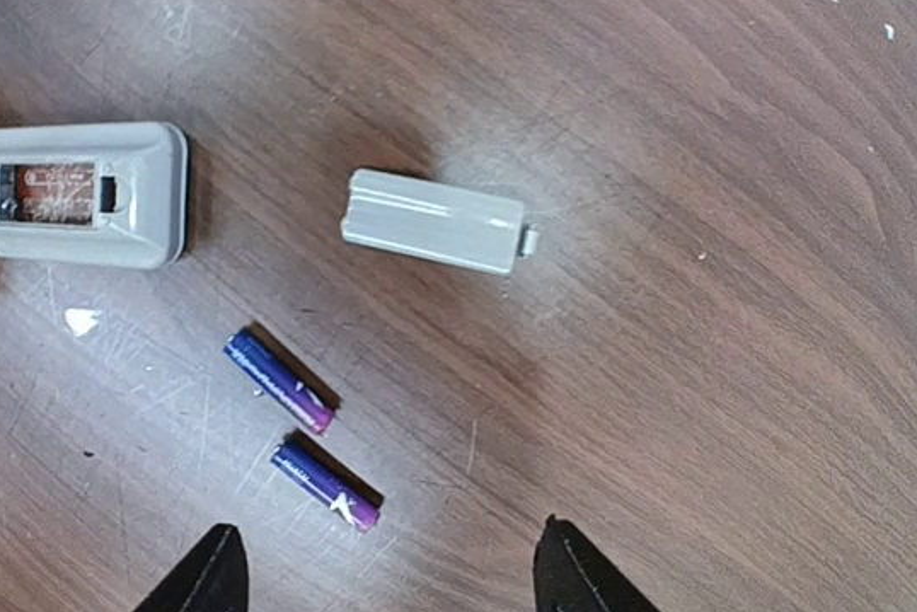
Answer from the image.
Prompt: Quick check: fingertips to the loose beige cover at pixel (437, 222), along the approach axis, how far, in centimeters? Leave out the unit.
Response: 10.7

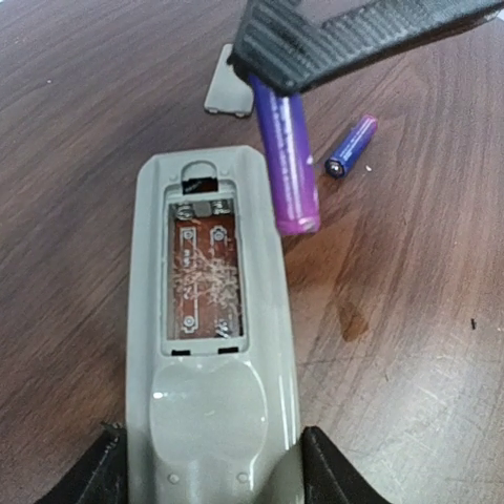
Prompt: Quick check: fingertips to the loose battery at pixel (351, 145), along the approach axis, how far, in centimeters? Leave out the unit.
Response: 9.0

